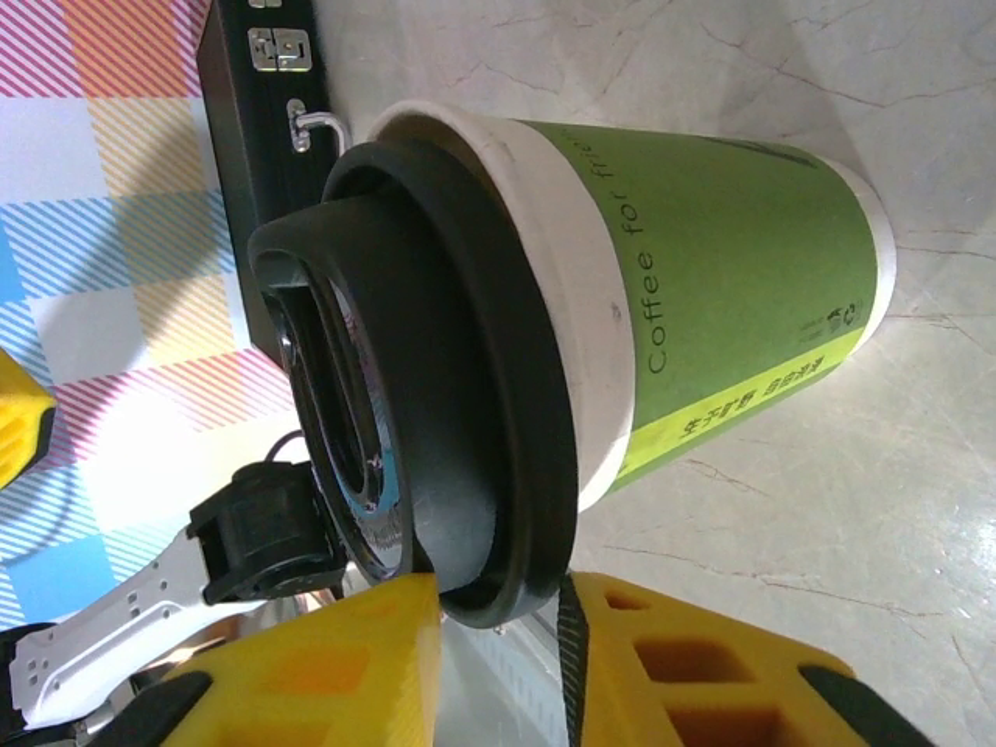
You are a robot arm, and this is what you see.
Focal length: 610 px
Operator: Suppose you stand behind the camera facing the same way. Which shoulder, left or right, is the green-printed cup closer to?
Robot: Right
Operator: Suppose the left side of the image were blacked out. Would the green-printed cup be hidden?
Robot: No
